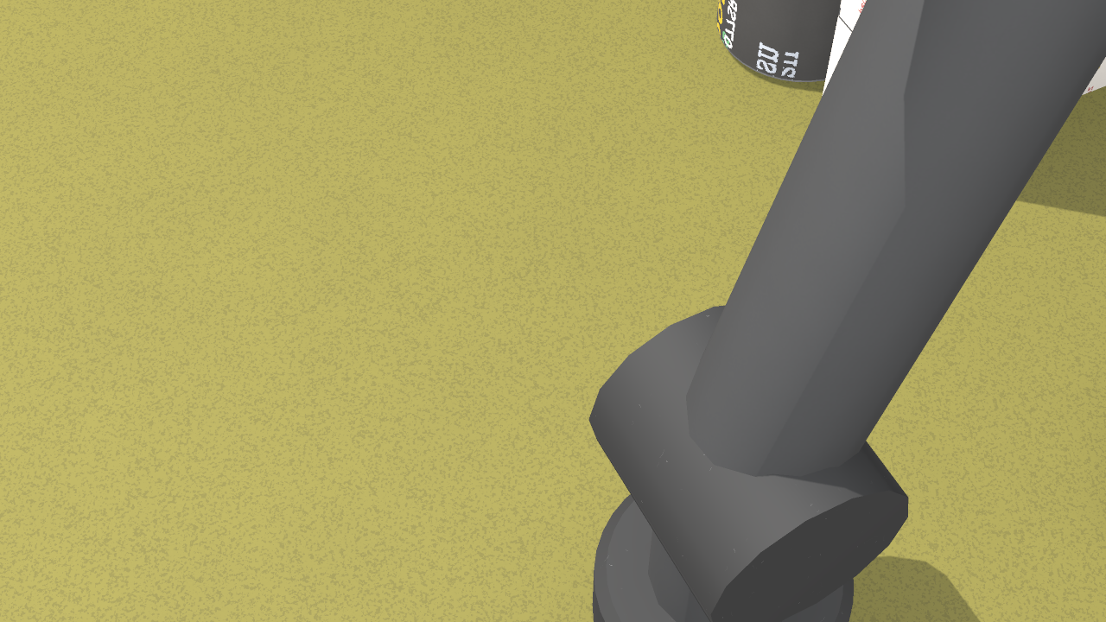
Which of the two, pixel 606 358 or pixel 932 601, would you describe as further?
pixel 606 358

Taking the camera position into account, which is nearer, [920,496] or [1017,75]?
[1017,75]

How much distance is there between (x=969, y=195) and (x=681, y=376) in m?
0.12

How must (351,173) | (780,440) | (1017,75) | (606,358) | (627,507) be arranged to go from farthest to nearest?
(351,173)
(606,358)
(627,507)
(780,440)
(1017,75)

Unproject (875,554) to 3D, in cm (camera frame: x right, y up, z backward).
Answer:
(9.5, -7.1, -43.4)

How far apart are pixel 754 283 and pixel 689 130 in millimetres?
290

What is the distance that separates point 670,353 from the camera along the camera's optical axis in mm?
420

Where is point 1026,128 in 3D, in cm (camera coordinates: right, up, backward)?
(9.9, 3.8, -30.9)

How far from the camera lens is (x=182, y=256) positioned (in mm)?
610

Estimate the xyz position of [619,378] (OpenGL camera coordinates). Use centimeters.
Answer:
(1.9, -2.0, -42.7)

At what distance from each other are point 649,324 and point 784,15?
151mm

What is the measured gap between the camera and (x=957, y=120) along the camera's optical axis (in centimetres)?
30.6

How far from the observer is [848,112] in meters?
0.32

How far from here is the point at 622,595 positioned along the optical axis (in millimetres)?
482

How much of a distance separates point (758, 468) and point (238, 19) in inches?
15.84

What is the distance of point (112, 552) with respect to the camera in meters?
0.53

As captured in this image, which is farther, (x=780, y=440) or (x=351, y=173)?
(x=351, y=173)

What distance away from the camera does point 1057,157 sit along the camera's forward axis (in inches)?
25.18

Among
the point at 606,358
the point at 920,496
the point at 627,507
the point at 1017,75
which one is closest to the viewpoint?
the point at 1017,75

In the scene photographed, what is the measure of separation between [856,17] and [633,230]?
0.411ft

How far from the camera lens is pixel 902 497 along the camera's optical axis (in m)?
0.41

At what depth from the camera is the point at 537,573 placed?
52.5 cm

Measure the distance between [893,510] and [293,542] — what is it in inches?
8.86
